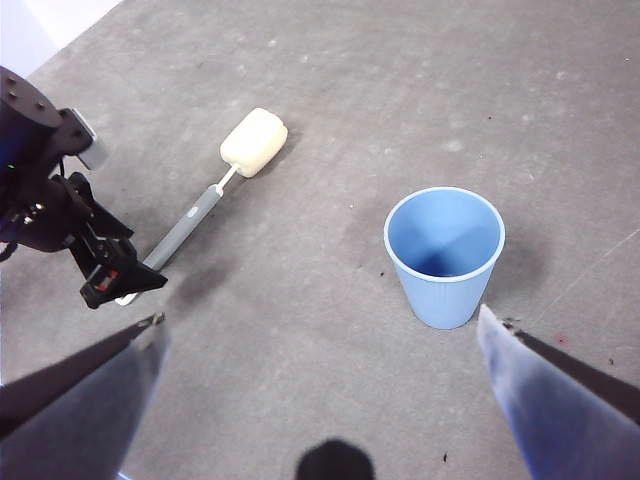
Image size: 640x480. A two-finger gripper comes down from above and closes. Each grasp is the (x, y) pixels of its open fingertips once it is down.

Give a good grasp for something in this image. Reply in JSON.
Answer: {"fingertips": [[382, 252], [507, 252]]}

